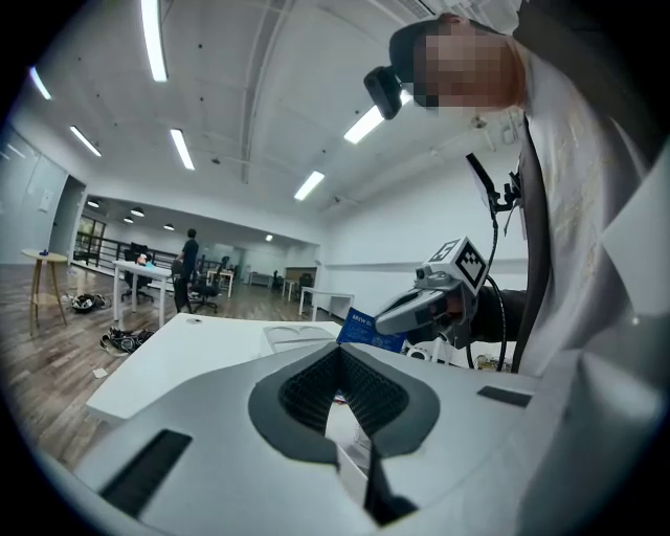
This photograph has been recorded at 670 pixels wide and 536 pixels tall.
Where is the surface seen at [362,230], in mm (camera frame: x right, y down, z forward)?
(575, -789, 3612)

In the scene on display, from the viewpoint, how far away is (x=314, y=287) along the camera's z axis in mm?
5100

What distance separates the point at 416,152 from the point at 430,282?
2.835 metres

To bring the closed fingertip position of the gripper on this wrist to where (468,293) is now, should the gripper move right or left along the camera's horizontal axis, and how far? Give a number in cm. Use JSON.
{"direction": "right", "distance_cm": 16.7}

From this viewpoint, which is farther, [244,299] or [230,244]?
[230,244]

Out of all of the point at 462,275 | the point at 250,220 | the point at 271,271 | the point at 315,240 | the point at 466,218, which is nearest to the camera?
the point at 462,275

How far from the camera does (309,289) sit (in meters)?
3.646

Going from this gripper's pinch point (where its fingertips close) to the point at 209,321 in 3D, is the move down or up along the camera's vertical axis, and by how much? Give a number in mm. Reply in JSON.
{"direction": "down", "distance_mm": 181}

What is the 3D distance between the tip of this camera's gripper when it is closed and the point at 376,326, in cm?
10.4

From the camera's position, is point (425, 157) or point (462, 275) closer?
point (462, 275)

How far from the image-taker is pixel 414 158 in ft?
7.235

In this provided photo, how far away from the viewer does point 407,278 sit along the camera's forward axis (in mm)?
2537

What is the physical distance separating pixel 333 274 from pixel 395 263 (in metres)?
2.186

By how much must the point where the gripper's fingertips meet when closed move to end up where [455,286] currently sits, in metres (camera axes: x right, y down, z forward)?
(0.145, -0.025, 0.068)

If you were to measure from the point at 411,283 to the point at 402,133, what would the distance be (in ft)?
7.815

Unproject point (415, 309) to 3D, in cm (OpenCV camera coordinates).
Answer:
(9.9, 5.8, 18.8)

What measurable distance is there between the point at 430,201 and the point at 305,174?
9.023 feet

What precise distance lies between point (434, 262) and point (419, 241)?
2460 mm

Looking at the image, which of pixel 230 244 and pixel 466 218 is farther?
pixel 230 244

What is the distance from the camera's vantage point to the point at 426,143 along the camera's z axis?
1.930 m

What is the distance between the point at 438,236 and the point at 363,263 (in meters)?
1.660

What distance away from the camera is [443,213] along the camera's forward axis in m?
2.059

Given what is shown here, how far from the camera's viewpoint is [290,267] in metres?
5.956

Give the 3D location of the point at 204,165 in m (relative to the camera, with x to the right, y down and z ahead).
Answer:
(-3.544, -2.633, 3.064)

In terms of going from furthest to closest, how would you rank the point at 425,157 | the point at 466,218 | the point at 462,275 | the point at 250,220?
the point at 250,220 → the point at 425,157 → the point at 466,218 → the point at 462,275

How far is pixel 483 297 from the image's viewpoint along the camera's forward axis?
20.0cm

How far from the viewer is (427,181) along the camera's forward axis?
7.585 ft
